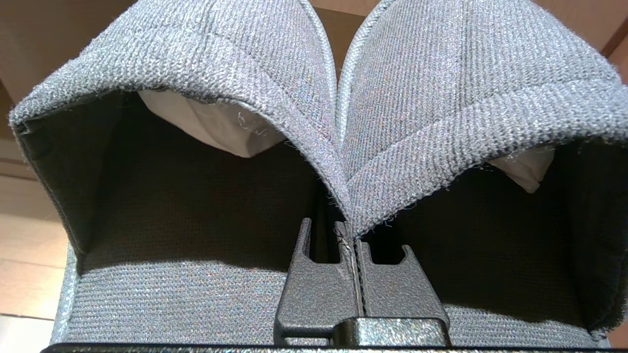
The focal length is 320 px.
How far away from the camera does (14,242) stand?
2.565 feet

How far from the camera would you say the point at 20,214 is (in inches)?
32.99

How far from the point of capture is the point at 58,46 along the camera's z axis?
80.0 cm

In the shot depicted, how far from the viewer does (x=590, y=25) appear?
0.535 metres

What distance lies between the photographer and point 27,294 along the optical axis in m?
0.703

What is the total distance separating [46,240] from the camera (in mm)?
797
